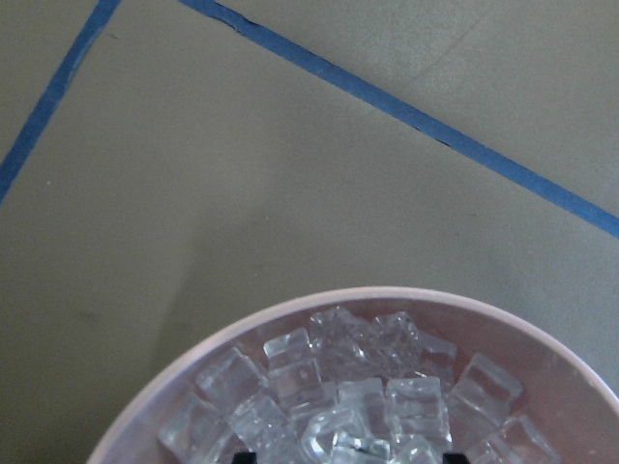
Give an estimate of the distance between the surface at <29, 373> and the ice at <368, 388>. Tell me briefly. It comes to 17.0 centimeters.
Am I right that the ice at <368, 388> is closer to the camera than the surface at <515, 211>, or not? yes
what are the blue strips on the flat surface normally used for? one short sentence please they look like tape, which is normally used for marking out areas or sticking things down.
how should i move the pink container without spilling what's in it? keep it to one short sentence hold it by its sides, keep it level and move it slowly.
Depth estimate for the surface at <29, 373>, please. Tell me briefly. Depth: 22.5 centimeters.
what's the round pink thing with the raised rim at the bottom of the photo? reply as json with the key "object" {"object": "bowl"}
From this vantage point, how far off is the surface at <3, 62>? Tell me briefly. I'd estimate 22.9 centimeters.
